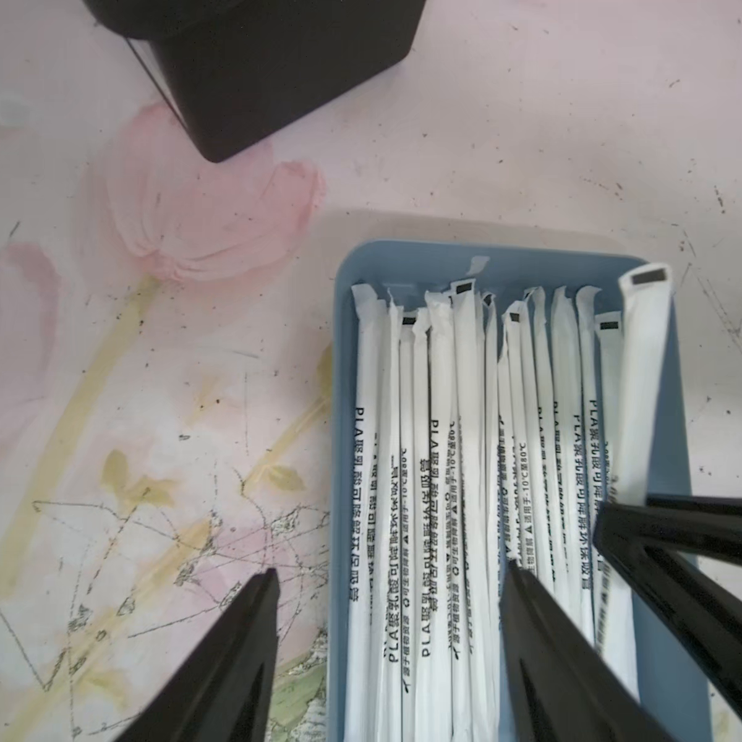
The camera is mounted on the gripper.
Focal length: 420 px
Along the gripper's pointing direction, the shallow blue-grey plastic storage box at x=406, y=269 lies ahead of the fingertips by sixteen centimetres.
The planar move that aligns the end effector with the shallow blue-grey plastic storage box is one centimetre right and three centimetres up.
